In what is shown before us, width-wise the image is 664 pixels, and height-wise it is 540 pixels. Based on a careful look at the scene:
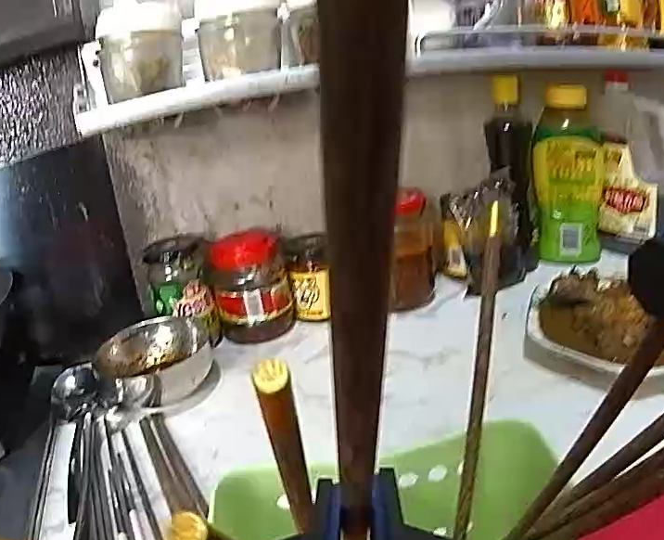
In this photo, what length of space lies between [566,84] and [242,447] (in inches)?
22.92

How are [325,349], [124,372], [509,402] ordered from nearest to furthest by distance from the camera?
[509,402] → [124,372] → [325,349]

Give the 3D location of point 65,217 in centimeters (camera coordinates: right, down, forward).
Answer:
(-29.9, -6.7, 59.5)

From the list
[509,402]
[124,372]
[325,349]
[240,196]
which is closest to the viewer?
[509,402]

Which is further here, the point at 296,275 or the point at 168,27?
the point at 296,275

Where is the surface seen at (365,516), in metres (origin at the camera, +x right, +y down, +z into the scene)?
(0.007, 0.049, 0.107)

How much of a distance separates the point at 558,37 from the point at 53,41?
0.539 m

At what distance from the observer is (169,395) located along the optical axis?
523 mm

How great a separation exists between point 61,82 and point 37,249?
0.190 m

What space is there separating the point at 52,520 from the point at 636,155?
784 millimetres

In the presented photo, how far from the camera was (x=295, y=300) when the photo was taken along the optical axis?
652 mm

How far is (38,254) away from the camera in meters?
0.597

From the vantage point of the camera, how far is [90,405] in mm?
527

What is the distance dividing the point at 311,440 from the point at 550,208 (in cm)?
45.1

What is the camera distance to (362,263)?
55mm

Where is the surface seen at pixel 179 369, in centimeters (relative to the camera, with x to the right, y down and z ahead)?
(-14.7, 9.3, 52.9)

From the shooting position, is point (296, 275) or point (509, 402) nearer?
point (509, 402)

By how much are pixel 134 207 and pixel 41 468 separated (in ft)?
0.995

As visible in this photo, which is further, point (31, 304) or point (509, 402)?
point (31, 304)

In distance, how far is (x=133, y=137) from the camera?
0.597 meters

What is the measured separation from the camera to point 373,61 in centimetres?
4.0

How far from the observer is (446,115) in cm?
68.5

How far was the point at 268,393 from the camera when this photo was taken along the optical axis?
3.89 inches
